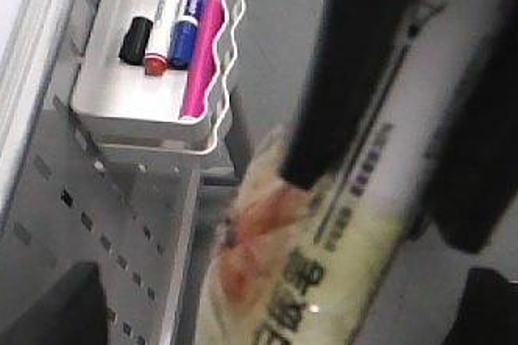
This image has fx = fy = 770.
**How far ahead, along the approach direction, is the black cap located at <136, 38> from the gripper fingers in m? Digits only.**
0.401

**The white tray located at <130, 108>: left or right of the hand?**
left

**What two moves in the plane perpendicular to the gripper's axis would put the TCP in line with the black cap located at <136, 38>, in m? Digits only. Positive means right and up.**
[-0.091, -0.068]

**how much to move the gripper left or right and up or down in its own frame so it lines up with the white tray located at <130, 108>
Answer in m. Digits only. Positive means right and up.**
[-0.092, -0.105]

